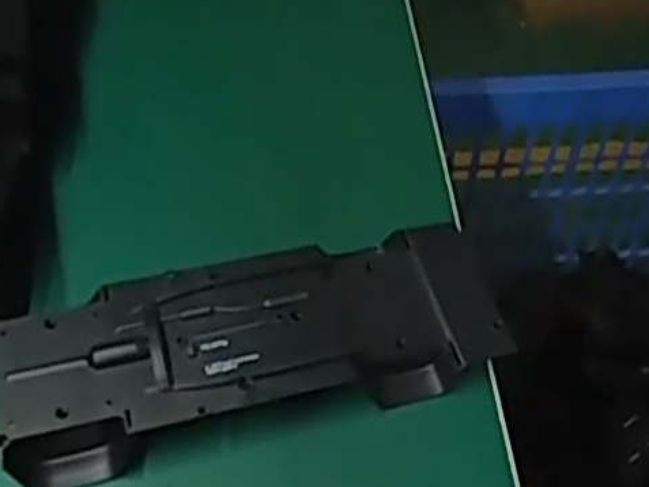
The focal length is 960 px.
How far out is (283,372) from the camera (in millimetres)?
358

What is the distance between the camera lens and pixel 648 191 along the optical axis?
3.670 ft

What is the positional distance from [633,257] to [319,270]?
0.925 meters

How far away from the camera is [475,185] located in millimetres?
1109

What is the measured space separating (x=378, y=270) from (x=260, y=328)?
58mm

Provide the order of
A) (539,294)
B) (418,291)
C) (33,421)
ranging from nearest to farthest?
(33,421) → (418,291) → (539,294)

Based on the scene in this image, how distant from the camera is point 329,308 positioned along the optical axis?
1.248 feet

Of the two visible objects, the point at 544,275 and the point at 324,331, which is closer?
the point at 324,331

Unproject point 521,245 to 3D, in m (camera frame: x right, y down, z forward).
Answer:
(0.248, 0.003, 1.187)

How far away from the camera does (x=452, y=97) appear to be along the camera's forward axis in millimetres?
1001

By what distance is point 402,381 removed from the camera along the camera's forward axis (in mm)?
371

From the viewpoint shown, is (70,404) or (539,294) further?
(539,294)

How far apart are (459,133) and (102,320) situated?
769 mm

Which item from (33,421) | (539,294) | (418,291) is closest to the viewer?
(33,421)

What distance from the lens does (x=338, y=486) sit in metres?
0.347

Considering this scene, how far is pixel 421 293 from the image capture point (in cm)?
38.1

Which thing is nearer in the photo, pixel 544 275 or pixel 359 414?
pixel 359 414

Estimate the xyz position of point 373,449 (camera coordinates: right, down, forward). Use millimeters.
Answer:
(18, 77, 356)

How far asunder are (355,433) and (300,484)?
28 millimetres

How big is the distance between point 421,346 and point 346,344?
3.0cm

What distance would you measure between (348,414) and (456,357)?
0.158 ft

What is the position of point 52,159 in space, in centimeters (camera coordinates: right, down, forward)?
(-12.3, -3.8, 44.7)

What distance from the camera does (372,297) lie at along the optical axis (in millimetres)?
388
